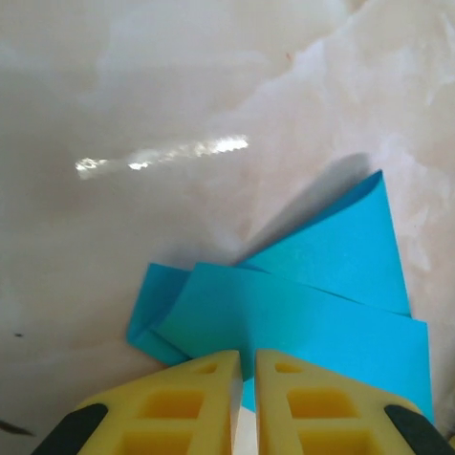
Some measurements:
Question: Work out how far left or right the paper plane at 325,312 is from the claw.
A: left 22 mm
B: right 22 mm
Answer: B

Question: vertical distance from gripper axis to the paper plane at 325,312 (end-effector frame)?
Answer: up 6 mm

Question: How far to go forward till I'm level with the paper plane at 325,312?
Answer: 14 mm

